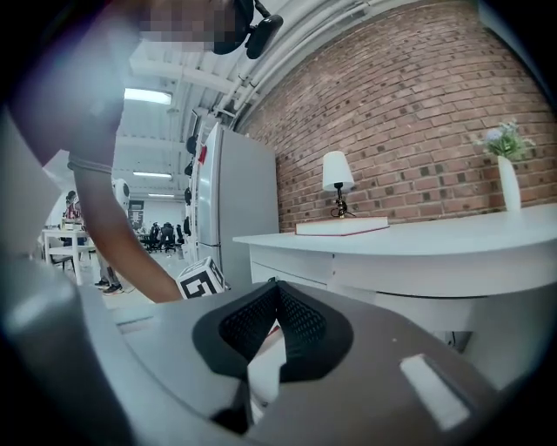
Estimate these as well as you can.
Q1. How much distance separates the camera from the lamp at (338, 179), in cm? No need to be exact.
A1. 56

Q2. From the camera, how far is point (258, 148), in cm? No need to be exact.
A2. 101

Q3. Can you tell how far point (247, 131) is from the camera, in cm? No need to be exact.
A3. 174

